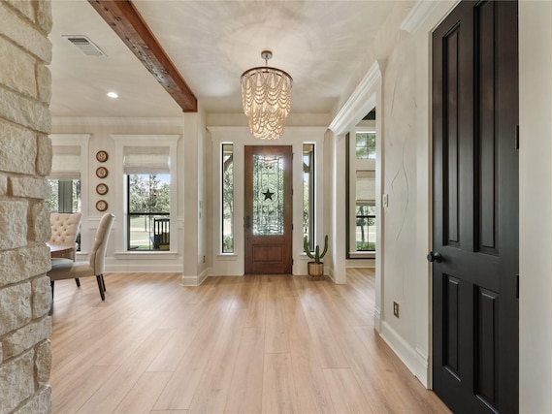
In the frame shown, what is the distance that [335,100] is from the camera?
4327 mm

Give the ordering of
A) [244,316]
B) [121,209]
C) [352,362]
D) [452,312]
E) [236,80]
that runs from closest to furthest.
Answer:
[452,312] → [352,362] → [244,316] → [236,80] → [121,209]

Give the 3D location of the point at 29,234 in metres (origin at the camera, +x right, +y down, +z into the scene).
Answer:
(-0.69, 0.08, 0.81)

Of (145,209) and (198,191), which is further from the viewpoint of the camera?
(145,209)

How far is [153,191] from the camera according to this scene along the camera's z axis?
532cm

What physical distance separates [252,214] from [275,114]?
7.65ft

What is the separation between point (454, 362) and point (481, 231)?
2.52 ft

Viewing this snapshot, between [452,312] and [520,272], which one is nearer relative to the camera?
[520,272]

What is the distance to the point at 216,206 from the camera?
4880 millimetres

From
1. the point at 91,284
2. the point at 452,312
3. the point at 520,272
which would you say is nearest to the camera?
the point at 520,272

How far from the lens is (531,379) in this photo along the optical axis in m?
1.05

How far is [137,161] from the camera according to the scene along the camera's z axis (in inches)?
205

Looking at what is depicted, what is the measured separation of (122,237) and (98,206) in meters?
0.70

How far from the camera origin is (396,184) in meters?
2.31

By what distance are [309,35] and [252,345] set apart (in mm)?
2795

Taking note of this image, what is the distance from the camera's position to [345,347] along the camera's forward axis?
2.33 meters

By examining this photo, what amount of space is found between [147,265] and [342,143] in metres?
3.98

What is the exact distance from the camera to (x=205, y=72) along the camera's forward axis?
341 cm

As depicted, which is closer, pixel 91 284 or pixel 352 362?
pixel 352 362

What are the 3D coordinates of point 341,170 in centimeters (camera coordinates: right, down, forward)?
(100, -56, 434)

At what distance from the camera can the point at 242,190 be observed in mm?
4866

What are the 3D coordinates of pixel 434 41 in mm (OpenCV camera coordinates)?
(986, -1035, 1781)

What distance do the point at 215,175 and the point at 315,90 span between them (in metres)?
2.12
